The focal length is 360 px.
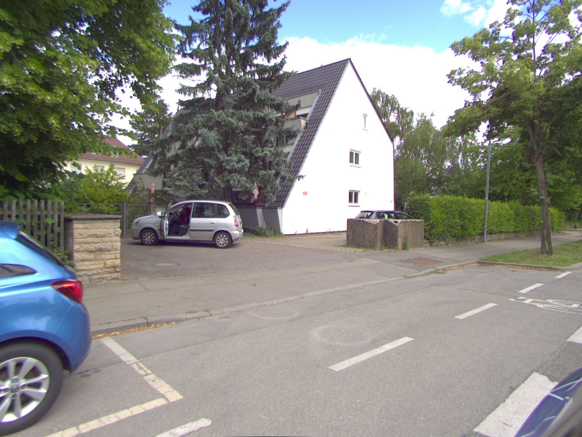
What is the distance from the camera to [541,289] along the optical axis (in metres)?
7.91

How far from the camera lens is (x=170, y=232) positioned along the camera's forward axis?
13.0 meters

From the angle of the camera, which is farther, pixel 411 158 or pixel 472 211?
pixel 411 158

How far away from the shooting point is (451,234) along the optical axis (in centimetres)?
1656

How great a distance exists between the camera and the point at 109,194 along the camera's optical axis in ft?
65.6

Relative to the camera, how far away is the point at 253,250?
1191 cm

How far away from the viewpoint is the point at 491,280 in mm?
8969

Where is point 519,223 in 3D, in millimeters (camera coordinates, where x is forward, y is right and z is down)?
(22967, 13914, 311)

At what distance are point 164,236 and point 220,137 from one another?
496 centimetres

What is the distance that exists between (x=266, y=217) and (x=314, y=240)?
473cm

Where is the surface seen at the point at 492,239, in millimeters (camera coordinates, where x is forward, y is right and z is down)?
(20116, 10777, 1050)

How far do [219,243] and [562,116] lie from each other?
13.5 m

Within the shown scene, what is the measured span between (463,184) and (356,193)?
15.0 meters

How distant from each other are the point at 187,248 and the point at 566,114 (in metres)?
14.5

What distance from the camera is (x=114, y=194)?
2065cm

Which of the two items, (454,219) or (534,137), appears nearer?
(534,137)

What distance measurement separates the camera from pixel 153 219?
40.3ft

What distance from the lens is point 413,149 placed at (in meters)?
42.5

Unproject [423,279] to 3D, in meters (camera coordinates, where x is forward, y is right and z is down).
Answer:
(9.00, 3.20, 1.42)

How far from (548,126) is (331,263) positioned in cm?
1031

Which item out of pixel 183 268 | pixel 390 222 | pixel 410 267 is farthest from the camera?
pixel 390 222

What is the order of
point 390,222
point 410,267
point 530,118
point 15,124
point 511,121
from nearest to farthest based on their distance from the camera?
1. point 15,124
2. point 410,267
3. point 390,222
4. point 511,121
5. point 530,118

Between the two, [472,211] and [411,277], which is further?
[472,211]
